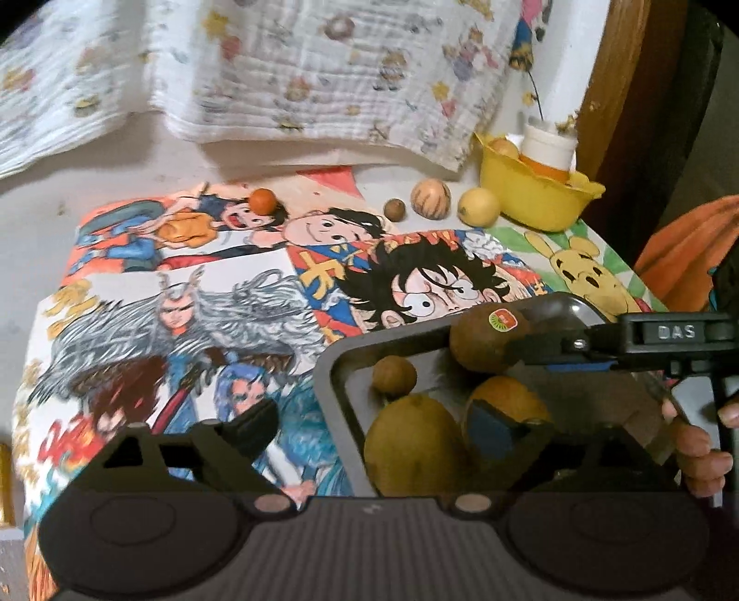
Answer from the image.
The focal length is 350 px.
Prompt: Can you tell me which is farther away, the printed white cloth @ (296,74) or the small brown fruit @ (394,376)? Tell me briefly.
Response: That's the printed white cloth.

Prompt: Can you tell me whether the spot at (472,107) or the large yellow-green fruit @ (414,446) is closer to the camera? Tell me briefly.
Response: The large yellow-green fruit @ (414,446) is closer.

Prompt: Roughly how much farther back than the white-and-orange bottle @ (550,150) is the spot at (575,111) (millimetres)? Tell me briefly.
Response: I'd say 64 millimeters.

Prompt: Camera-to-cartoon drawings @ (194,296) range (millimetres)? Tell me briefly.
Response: 261 millimeters or so.

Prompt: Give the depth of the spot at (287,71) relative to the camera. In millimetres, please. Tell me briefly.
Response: I'd estimate 294 millimeters.

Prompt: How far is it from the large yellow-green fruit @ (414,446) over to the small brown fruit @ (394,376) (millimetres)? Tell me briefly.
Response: About 70 millimeters.

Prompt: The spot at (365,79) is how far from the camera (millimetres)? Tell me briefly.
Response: About 343 millimeters.

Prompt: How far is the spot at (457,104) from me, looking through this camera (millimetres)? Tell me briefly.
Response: Roughly 403 millimeters from the viewpoint.

